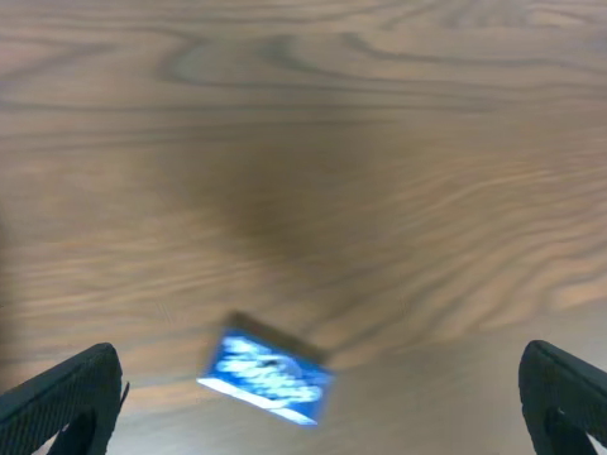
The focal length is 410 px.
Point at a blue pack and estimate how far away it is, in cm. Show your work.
Position in the image: (257, 373)
Edge pixels: (214, 354), (324, 400)
Size in pixels = √((324 - 214)² + (400 - 354)²) = 119 px
True size ≈ 7.9 cm
Distance from the camera = focal length · true size / size in pixels = 410 · 7.9 / 119 = 27.2 cm
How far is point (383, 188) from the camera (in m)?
0.349
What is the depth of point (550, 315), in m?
0.351
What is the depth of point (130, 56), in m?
0.334
